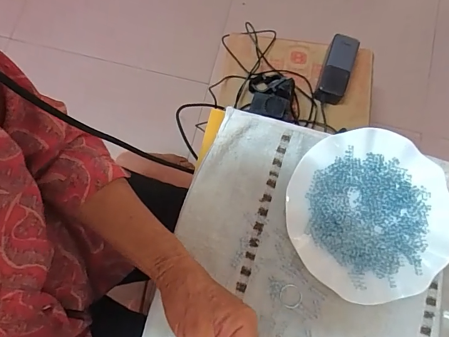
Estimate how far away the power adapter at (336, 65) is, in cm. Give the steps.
Edges: (347, 36), (325, 103)
Real span ≈ 14.6 cm
Span in pixels = √((347 - 325)² + (103 - 36)²) = 71 px
Focal length ≈ 350 px
Depth = focal length · real span / span in pixels = 350 · 14.6 / 71 = 72.0 cm
